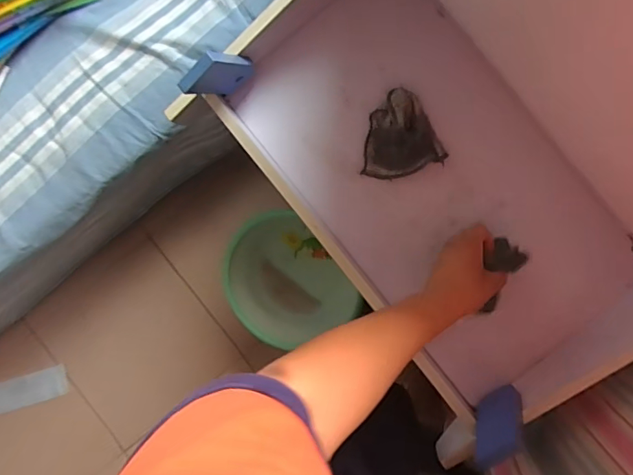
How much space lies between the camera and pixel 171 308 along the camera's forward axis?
143.4 centimetres

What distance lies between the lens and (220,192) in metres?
1.257

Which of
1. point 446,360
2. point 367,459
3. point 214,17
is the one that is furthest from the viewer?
point 214,17

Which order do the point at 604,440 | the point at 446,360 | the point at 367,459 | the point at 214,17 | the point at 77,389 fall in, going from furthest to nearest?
the point at 77,389 > the point at 214,17 > the point at 446,360 > the point at 604,440 > the point at 367,459

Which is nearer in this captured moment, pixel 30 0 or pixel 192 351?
pixel 30 0

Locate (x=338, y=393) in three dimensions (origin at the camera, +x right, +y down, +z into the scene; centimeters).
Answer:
(2.0, 12.4, 39.4)

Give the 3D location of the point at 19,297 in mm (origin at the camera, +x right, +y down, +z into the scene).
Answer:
(-635, 122, 1104)

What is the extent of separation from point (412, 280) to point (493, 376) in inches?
6.97

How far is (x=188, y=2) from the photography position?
30.08 inches

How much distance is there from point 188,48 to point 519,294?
646mm

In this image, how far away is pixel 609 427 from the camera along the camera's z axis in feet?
1.895

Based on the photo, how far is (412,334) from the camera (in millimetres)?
456

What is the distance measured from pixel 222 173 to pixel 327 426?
0.926 m

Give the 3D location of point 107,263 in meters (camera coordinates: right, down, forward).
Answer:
(-0.517, 0.059, 1.254)

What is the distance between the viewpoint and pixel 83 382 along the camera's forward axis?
1.466m

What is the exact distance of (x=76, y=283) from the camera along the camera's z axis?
1246 millimetres

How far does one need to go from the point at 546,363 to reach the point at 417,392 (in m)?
0.221

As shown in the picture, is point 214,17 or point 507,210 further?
point 214,17

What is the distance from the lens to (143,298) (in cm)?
138.3

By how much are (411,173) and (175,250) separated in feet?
2.836

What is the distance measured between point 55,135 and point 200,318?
0.776m

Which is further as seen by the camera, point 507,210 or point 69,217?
point 69,217

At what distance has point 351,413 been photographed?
39.9 centimetres
